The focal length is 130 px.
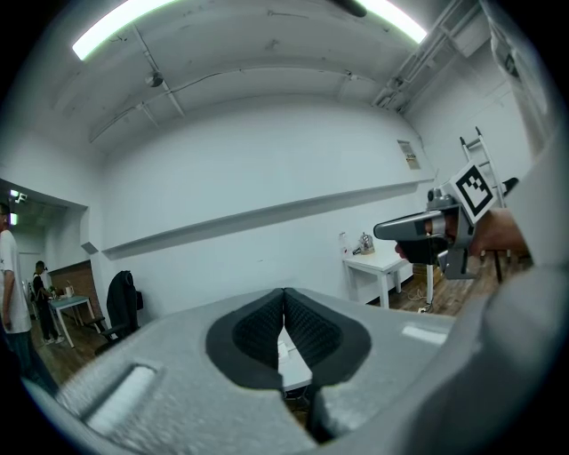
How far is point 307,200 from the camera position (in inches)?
54.35

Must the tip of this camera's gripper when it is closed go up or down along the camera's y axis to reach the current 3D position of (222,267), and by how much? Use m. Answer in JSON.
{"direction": "down", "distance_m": 0.389}

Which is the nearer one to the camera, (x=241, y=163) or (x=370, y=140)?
(x=241, y=163)

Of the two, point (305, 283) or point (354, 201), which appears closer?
point (305, 283)

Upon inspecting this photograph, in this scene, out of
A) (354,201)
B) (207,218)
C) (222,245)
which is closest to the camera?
(207,218)

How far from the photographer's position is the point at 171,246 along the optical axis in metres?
1.29

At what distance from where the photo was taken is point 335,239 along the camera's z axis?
4.772 ft

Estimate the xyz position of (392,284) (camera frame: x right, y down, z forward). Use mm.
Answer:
(1585, 860, 1565)

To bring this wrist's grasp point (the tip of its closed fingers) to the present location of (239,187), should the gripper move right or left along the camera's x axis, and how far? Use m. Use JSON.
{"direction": "left", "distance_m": 0.458}

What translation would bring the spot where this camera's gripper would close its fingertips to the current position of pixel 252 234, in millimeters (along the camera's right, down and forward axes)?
(-339, 29, 1277)

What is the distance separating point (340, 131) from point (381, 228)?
76.07 inches

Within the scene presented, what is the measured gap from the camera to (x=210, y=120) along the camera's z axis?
1358 mm

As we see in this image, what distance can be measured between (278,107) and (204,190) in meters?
1.49

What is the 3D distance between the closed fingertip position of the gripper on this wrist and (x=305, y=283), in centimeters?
139.8

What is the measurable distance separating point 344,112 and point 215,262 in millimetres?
2723

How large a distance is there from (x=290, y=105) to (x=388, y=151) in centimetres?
159.5

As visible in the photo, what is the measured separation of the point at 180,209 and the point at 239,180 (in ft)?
2.29

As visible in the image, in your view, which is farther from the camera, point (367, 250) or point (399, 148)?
point (399, 148)

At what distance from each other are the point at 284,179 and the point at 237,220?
65.7cm

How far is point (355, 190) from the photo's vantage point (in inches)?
56.05

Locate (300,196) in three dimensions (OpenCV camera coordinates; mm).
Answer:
(158, -300, 1332)

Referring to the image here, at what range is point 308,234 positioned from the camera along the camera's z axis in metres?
1.44

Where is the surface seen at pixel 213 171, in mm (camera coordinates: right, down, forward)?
(-754, -584, 1282)

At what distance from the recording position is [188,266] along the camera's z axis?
4.219 ft

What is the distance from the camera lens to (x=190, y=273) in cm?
127.8

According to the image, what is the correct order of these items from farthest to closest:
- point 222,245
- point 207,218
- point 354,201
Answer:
point 354,201
point 222,245
point 207,218

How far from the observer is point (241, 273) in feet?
4.36
